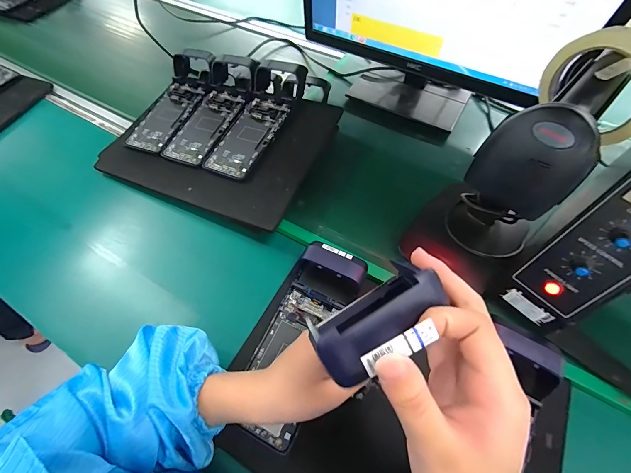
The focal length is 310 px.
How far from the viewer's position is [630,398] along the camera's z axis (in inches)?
13.89

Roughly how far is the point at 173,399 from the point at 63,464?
0.253ft

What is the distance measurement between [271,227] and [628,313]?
46.7 cm

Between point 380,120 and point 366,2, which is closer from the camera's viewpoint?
point 366,2

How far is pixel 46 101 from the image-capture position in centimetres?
59.0

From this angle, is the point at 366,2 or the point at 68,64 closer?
the point at 366,2

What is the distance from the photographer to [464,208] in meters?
0.448

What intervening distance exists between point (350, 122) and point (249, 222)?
31.5cm

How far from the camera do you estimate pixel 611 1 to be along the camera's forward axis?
363 millimetres

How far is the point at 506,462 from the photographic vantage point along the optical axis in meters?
0.141

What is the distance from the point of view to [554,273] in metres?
0.331

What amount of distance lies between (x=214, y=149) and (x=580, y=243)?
18.12 inches

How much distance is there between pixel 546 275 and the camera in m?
0.336

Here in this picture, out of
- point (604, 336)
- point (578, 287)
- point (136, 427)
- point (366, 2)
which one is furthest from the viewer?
point (366, 2)

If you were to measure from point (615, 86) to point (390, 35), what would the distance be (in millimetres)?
363

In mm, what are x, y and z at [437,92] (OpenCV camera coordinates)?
(240, -287, 626)

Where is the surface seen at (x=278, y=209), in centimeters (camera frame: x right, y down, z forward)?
(-5.2, -3.7, 41.6)

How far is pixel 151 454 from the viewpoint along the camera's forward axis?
25.8cm

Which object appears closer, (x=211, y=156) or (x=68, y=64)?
(x=211, y=156)

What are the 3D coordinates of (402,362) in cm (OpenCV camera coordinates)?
(3.7, 5.5, 13.9)

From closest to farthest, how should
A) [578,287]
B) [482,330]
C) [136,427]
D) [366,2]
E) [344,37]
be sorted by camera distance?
[482,330] < [136,427] < [578,287] < [366,2] < [344,37]

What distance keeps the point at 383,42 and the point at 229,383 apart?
1.864 feet

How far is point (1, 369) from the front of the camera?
3.726ft
